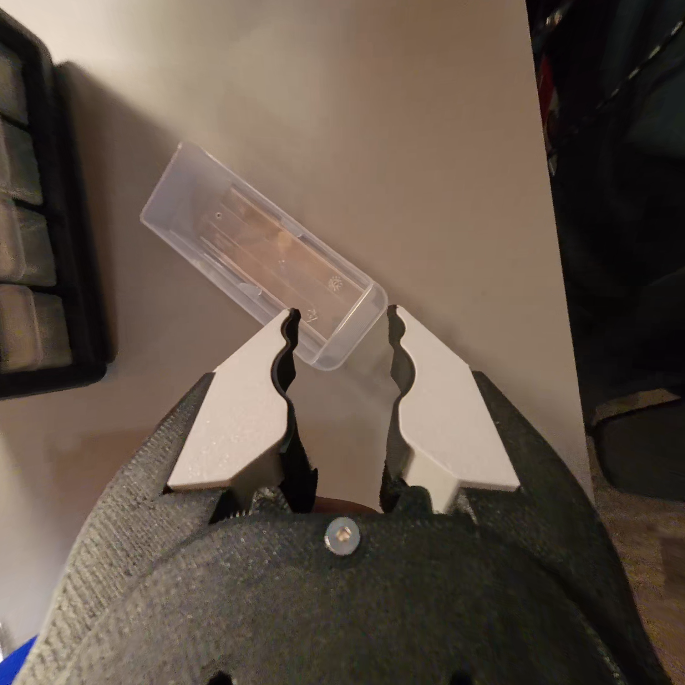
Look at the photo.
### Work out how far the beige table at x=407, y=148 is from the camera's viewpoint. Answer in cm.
approximately 17.5 centimetres

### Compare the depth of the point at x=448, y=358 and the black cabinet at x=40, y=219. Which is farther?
the black cabinet at x=40, y=219

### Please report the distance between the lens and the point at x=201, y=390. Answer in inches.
approximately 3.4 inches

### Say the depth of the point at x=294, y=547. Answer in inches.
approximately 1.9 inches

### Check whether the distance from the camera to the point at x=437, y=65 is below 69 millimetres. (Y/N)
N

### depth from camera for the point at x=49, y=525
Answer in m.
approximately 0.257 metres

